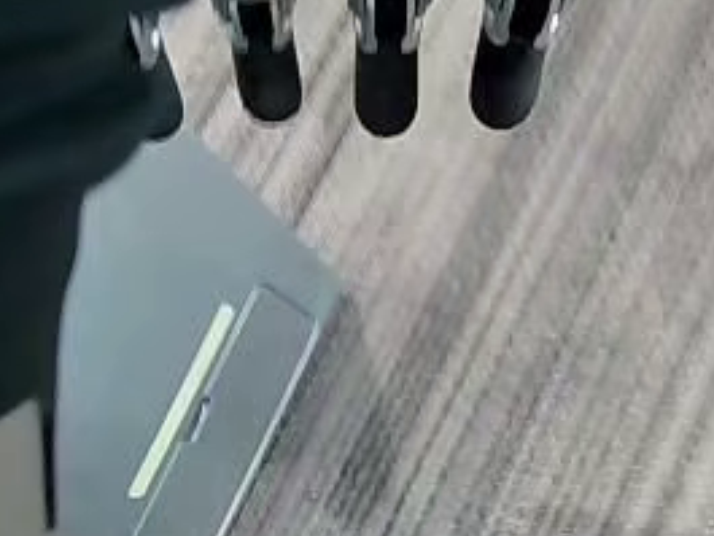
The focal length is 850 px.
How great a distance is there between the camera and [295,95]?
0.187 m

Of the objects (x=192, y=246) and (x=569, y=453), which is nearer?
(x=192, y=246)

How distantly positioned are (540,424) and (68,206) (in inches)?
16.24

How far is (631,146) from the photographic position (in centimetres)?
48.7

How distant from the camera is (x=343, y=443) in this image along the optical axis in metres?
0.472

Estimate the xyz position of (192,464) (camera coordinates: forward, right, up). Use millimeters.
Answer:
(383, -75, -90)

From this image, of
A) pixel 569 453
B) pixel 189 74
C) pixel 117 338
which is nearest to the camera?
pixel 117 338

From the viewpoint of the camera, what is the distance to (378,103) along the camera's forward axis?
19.6cm

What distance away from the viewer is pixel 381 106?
19.6cm

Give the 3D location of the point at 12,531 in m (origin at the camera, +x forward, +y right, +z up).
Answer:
(0.071, -0.029, -0.022)

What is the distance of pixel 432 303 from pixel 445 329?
0.058ft

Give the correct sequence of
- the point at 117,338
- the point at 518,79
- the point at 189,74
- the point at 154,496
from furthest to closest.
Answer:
the point at 189,74 > the point at 154,496 > the point at 117,338 > the point at 518,79

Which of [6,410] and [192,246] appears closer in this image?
[6,410]

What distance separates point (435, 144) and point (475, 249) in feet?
0.237

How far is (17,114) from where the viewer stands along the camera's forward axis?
0.184 feet

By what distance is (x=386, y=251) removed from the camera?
0.501m

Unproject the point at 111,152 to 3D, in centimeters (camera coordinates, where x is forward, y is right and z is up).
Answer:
(6.8, -1.9, 0.9)

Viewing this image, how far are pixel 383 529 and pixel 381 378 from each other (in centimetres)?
8.3

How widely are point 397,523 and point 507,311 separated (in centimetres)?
13.2

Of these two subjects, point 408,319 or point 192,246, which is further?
point 408,319

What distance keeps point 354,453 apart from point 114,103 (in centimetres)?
42.0

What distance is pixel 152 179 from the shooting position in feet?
0.979

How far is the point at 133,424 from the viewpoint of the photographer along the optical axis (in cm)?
32.4
